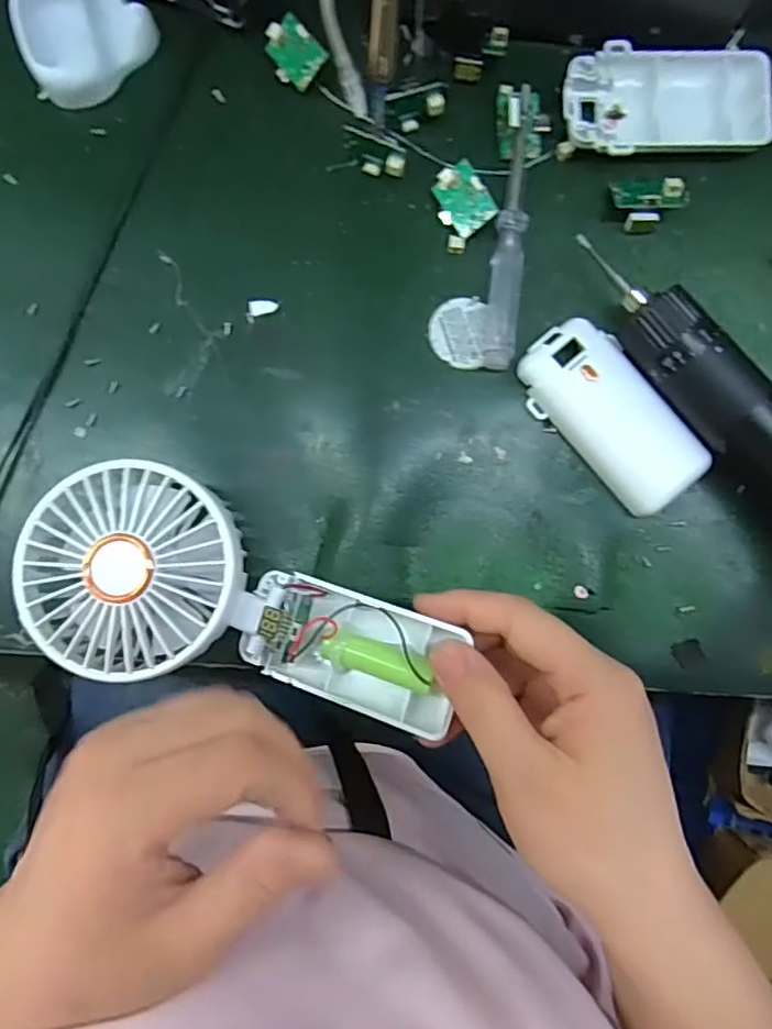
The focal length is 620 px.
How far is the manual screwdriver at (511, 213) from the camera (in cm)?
29.4
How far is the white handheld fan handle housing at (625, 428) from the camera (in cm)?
28.5
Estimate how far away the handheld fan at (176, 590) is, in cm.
25.4
